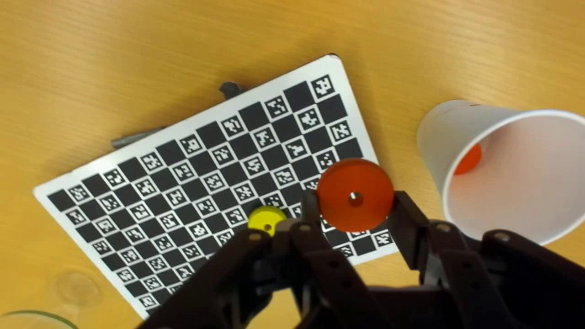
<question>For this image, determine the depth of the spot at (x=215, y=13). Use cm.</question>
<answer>approximately 26.3 centimetres</answer>
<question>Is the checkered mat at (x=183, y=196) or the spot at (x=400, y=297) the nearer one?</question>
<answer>the spot at (x=400, y=297)</answer>
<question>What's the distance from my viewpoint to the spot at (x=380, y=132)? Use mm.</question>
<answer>approximately 292 millimetres</answer>
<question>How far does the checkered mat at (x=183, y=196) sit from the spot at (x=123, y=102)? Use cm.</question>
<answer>approximately 9.7 centimetres</answer>
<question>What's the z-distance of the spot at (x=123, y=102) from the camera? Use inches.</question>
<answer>approximately 11.6 inches</answer>
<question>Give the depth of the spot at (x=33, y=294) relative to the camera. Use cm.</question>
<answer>approximately 38.3 centimetres</answer>
